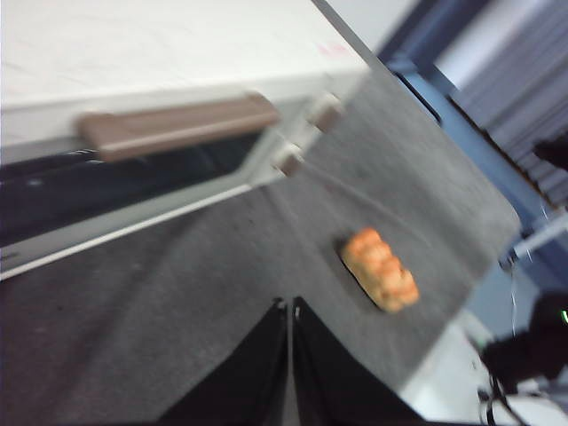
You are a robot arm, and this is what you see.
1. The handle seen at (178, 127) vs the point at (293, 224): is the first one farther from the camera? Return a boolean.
false
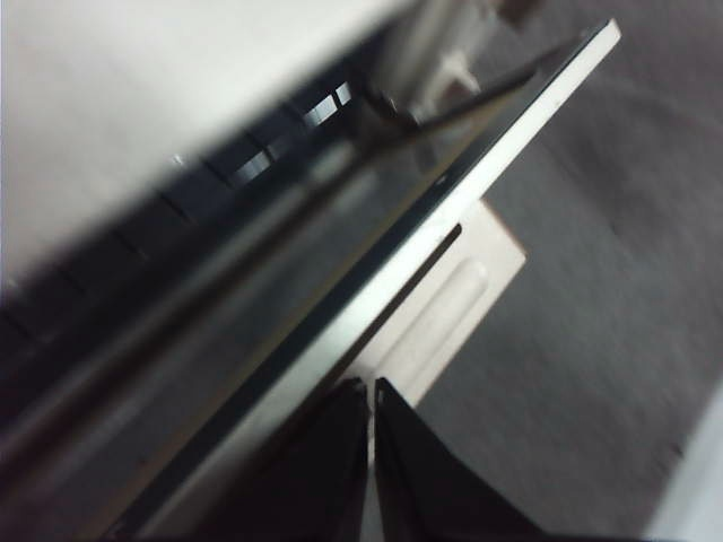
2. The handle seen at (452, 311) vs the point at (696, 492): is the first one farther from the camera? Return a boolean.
false
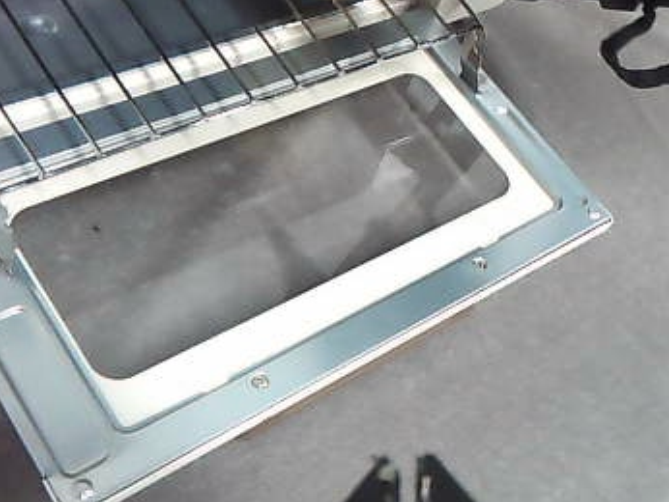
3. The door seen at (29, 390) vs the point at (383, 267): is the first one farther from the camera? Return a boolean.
false
